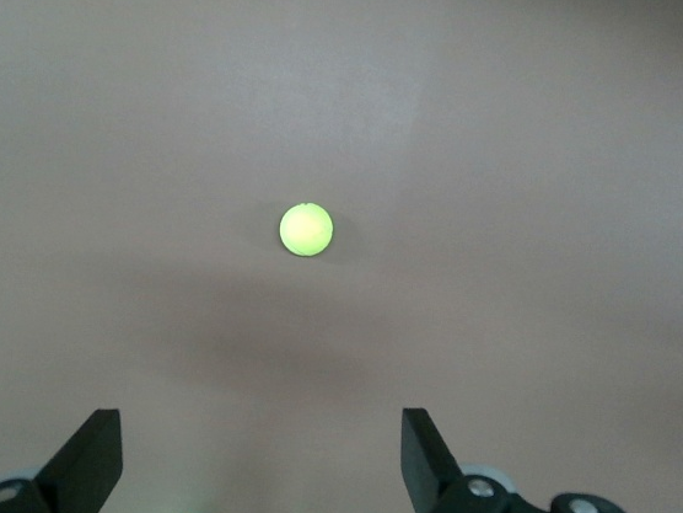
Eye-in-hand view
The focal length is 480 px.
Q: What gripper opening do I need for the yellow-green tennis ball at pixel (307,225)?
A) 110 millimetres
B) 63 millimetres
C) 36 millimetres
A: B
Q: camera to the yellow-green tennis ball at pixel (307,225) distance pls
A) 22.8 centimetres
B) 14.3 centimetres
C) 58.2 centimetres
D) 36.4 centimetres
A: C
